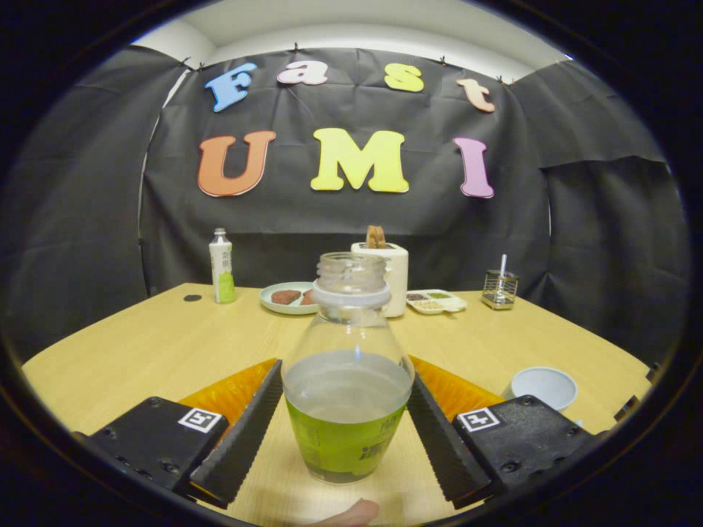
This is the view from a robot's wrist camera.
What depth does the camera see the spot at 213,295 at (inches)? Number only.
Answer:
24.1
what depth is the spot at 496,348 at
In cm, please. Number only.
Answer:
34.3
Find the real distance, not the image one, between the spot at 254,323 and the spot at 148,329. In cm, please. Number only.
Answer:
24.0
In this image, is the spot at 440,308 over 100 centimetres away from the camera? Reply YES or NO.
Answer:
NO
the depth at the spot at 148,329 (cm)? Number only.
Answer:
31.2
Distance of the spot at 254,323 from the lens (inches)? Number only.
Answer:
17.8
